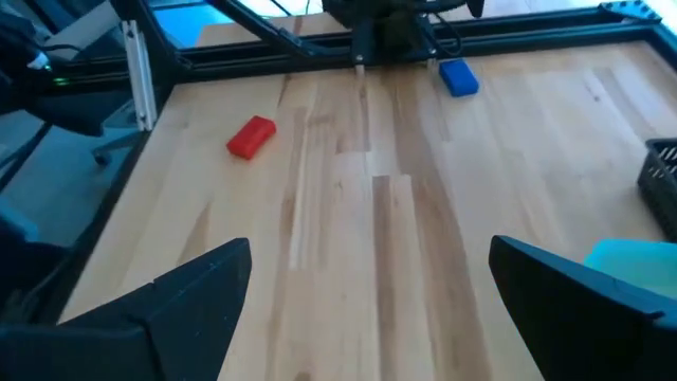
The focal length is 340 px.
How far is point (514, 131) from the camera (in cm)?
41.9
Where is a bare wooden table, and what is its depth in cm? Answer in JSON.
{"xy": [349, 264], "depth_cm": 33.9}
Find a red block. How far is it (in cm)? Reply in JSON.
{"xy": [252, 138], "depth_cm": 43.9}
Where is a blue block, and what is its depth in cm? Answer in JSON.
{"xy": [458, 77], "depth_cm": 46.8}
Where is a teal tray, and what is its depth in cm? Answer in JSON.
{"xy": [635, 257], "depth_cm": 25.9}
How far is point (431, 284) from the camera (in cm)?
31.8
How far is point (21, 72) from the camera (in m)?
0.562
